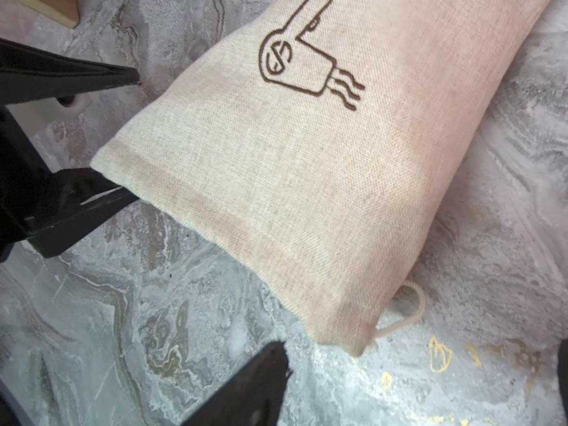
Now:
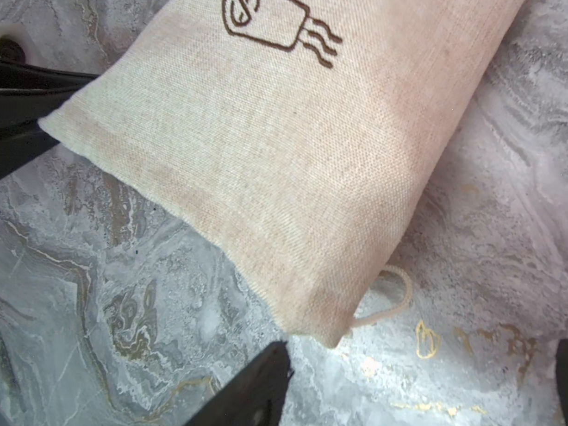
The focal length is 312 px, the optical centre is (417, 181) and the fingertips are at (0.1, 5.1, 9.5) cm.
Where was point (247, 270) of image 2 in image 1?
[279, 288]
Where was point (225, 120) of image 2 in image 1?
[258, 154]
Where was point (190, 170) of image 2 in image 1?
[222, 198]
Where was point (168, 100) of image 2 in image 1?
[207, 137]
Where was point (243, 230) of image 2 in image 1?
[273, 252]
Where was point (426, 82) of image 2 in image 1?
[437, 119]
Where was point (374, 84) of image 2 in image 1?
[392, 123]
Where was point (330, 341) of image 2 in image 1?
[355, 350]
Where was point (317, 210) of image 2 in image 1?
[343, 233]
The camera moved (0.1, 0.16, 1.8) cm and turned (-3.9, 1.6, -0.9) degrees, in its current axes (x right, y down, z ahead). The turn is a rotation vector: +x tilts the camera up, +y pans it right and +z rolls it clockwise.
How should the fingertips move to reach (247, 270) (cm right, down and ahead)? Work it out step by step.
Same point in image 1: (279, 288)
Lens distortion: small
Without the rotation = (279, 288) rotated by (3.9, -1.6, 0.9) degrees = (270, 264)
Parallax in x = 270 - 247 = 23 px
Pixels from centre = 270 - 417 = -147 px
Depth = (focal length · move right - pixels from centre · move ahead) / parallax = (312 · 0.1 - (-147) · 1.8) / 23 = (31.2 - (-264.6)) / 23 = 295.8 / 23 = 12.9 cm
Right of the camera ≈ -7.0 cm
Down from the camera ≈ 3.5 cm
Offset = (right, down, depth) - fingertips = (-7.0, 3.5, 12.9) - (0.1, 5.1, 9.5) = (-7.1, -1.6, 3.4) cm
If I closed now, would that point be between the fingertips? no
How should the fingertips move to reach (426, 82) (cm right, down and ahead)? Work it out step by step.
Same point in image 1: (437, 119)
Lens distortion: small, but non-square pixels can throw off triangulation
Estimated depth ≈ 13.2 cm
Right of the camera ≈ 0.4 cm
Down from the camera ≈ -3.9 cm
Offset = (right, down, depth) - fingertips = (0.4, -3.9, 13.2) - (0.1, 5.1, 9.5) = (0.3, -9.0, 3.7) cm
If I closed now, would that point be between the fingertips? no
